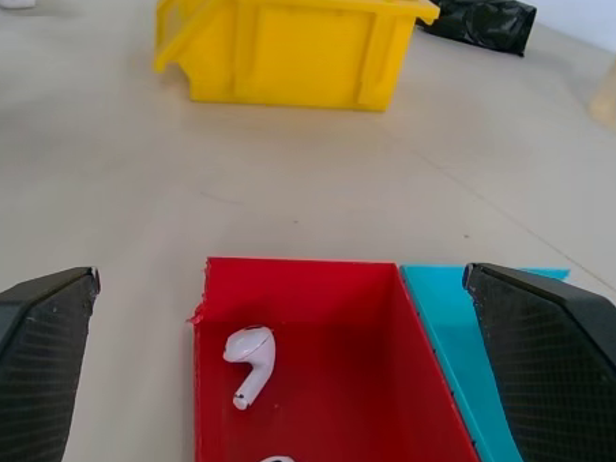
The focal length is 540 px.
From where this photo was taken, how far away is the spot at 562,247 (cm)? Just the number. 30.2
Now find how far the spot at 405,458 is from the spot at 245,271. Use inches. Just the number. 3.3
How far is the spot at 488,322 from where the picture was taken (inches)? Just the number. 3.9
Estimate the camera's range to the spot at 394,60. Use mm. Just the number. 380
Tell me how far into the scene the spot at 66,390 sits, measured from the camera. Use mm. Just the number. 81
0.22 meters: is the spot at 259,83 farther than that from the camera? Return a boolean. true
